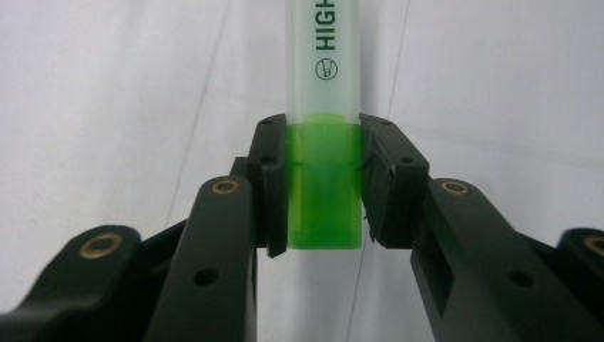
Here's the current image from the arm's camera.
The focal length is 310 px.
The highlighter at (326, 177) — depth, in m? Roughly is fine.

0.09

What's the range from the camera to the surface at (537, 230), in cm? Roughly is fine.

13

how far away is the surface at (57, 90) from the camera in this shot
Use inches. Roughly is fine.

6

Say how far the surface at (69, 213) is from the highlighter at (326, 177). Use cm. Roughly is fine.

14

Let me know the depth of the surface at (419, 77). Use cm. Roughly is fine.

14

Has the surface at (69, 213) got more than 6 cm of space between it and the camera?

Yes.

